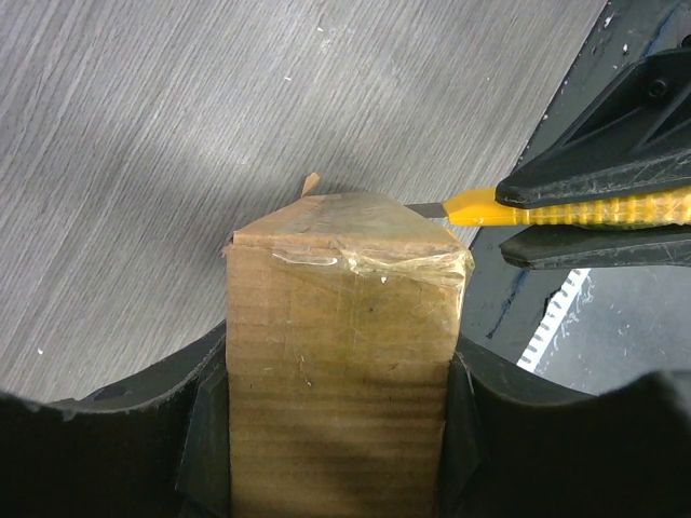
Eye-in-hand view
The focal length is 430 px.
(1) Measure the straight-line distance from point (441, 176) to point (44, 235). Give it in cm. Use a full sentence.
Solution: In the real scene, point (441, 176) and point (44, 235) are separated by 24.1 cm, point to point.
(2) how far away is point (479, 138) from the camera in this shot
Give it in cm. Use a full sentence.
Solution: In this image, the depth of point (479, 138) is roughly 30.3 cm.
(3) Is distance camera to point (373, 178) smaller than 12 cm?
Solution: no
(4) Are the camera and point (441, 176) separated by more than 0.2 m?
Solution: yes
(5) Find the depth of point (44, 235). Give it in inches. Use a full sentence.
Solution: Along the camera's viewing axis, point (44, 235) is 8.5 in out.
